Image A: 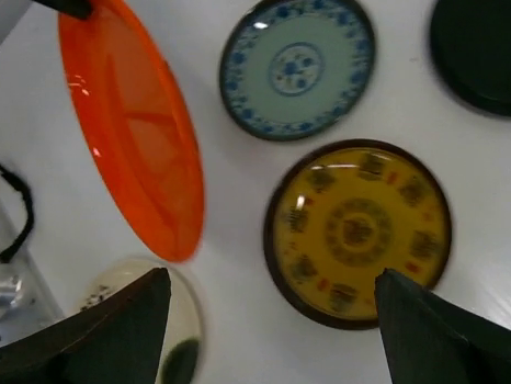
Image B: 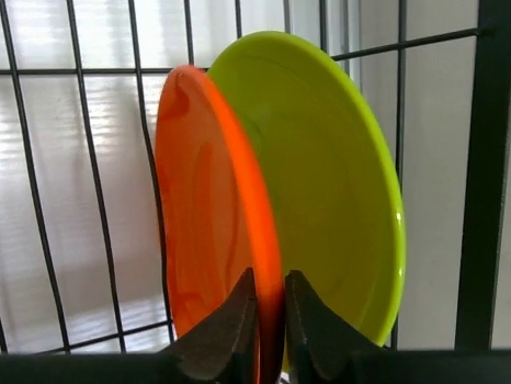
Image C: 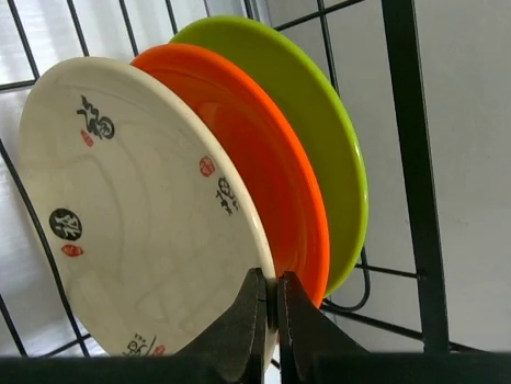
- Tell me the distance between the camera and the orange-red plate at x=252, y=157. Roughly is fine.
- 0.18m
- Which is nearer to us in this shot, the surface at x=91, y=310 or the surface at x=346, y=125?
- the surface at x=346, y=125
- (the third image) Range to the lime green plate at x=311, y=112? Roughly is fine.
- 0.17m
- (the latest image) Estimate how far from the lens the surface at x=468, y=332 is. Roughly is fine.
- 0.31m
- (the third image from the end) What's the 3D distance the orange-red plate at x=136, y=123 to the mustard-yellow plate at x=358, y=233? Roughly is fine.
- 0.19m
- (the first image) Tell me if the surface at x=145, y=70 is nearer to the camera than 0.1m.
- no
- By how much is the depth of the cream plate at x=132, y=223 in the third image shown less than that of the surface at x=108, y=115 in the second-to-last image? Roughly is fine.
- 0.03m
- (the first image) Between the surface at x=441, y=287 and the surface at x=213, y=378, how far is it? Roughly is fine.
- 0.21m
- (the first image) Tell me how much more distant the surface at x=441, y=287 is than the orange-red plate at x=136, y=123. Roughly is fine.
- 0.05m
